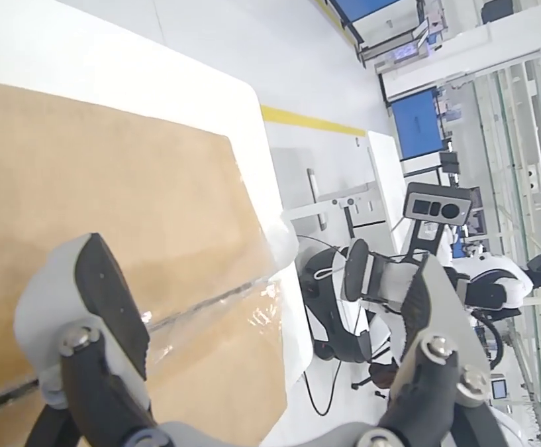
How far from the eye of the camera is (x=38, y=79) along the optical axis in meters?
0.294

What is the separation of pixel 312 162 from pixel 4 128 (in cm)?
260.6

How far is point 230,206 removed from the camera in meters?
0.241

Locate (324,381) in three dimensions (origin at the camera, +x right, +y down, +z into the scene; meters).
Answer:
(0.365, 1.067, 2.081)

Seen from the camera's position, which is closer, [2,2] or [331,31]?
[2,2]

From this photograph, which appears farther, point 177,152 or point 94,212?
point 177,152

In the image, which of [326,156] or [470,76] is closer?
[326,156]

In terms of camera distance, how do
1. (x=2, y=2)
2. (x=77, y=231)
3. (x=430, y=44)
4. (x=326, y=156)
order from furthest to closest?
(x=430, y=44) → (x=326, y=156) → (x=2, y=2) → (x=77, y=231)

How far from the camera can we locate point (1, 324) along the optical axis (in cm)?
10.9

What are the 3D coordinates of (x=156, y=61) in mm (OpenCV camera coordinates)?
(-156, -222, 436)

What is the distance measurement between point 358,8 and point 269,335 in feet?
16.662

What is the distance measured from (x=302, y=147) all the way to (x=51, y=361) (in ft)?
8.328

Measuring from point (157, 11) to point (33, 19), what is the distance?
4.325 feet

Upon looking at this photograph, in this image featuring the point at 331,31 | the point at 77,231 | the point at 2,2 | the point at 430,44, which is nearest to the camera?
the point at 77,231

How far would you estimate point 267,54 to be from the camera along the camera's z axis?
7.492 ft

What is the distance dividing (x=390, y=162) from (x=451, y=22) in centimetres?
602.4

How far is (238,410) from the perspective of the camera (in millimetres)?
216

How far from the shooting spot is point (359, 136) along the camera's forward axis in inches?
167.28

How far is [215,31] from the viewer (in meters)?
1.760

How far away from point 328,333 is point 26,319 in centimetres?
194.1

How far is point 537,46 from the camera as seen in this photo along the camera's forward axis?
5.004m

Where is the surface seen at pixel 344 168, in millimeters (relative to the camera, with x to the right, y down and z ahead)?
(775, -581, 3385)

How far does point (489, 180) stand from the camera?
21.449 ft
